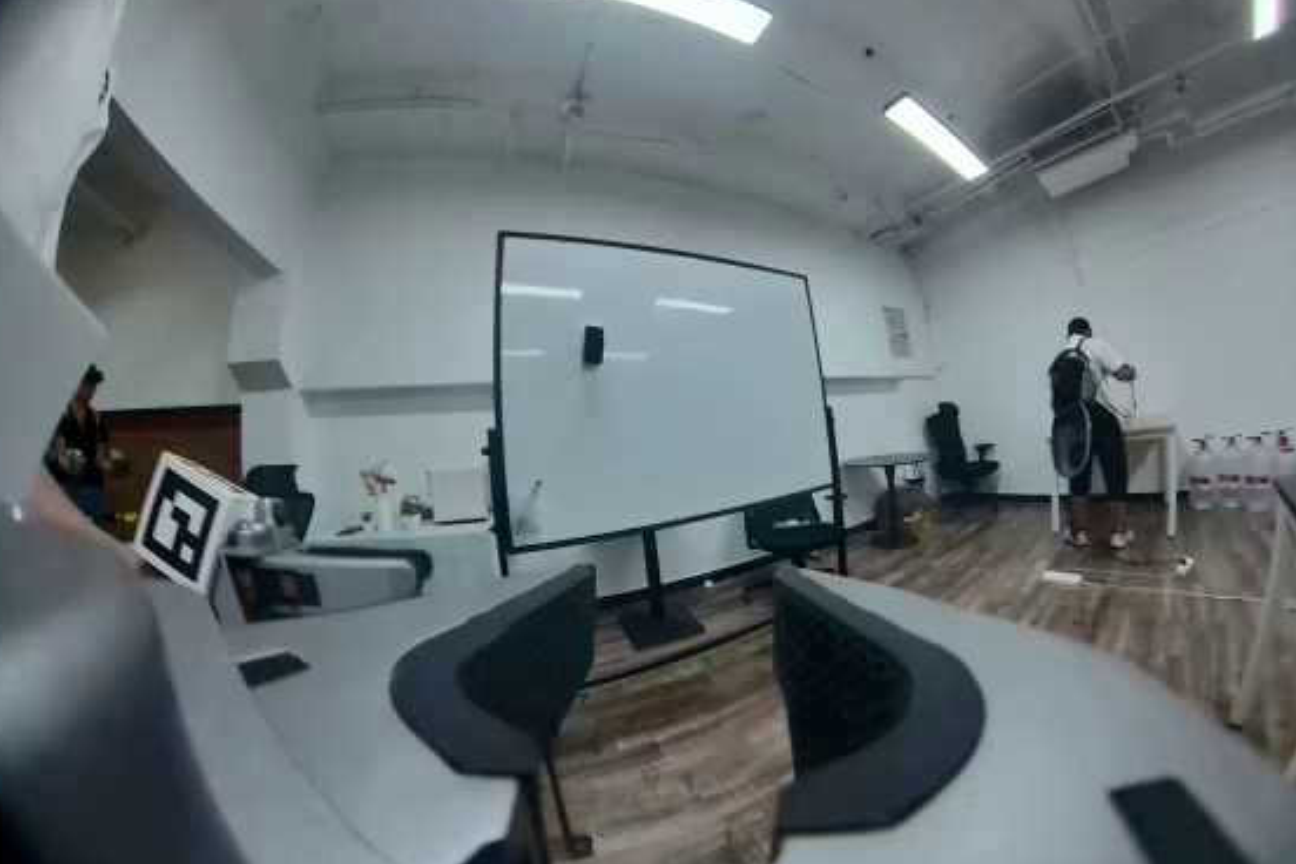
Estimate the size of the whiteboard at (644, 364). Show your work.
Real size ≈ 93.0 cm
Opposite edges: (627, 246), (669, 527)
Size in the image = √((669 - 627)² + (527 - 246)²) = 284 px
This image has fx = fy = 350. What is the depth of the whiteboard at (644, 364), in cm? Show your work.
Depth = focal length · real size / size in the image = 350 · 93.0 / 284 = 114.6 cm
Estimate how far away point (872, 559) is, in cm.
248.2
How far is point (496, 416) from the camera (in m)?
0.91
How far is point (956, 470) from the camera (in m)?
3.42
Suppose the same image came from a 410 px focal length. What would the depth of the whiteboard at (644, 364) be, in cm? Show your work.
Depth = focal length · real size / size in the image = 410 · 93.0 / 284 = 134.3 cm
